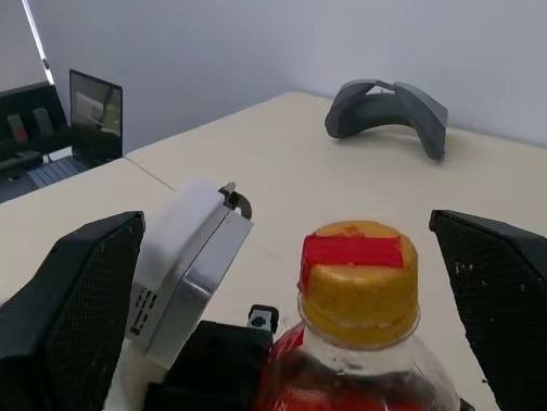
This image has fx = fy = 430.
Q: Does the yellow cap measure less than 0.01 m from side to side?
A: No.
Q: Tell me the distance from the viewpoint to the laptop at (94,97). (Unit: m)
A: About 0.900 m.
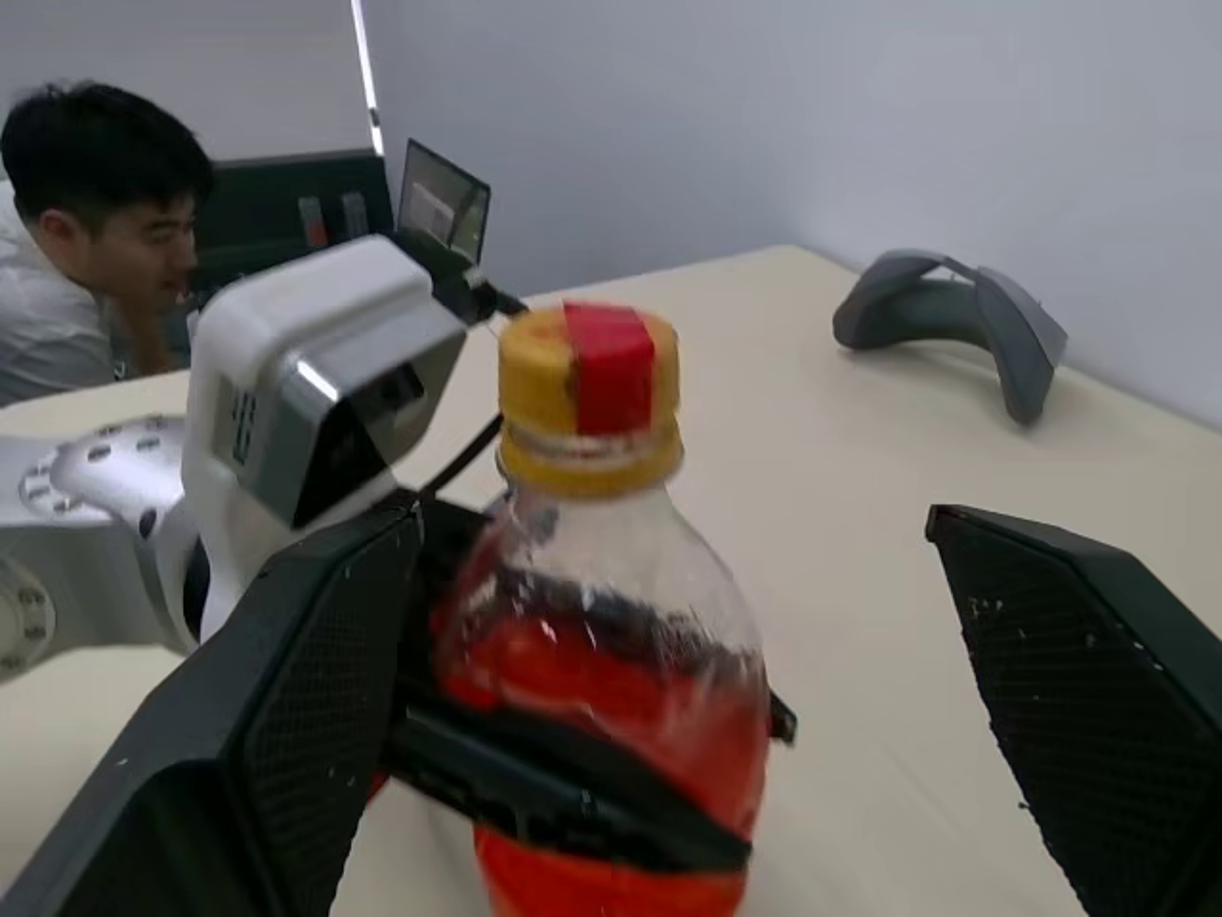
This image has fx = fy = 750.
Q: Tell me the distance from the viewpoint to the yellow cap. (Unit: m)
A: About 0.102 m.
